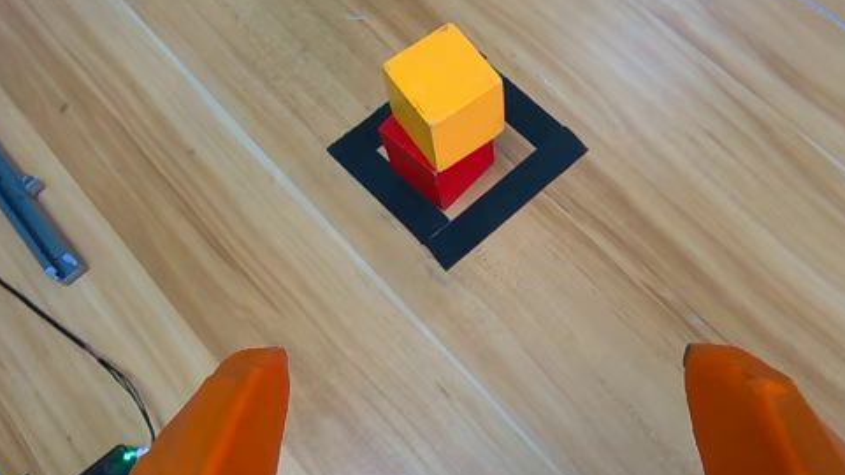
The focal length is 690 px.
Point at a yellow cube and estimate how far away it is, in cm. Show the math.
Location: (443, 87)
Edge pixels: (413, 44), (479, 146)
Apparent size = √((479 - 413)² + (146 - 44)²) = 121 px
True size ≈ 5.3 cm
Depth = focal length · true size / apparent size = 690 · 5.3 / 121 = 30.2 cm
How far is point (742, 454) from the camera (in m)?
0.119
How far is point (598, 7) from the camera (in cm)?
39.6
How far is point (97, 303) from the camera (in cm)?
37.0
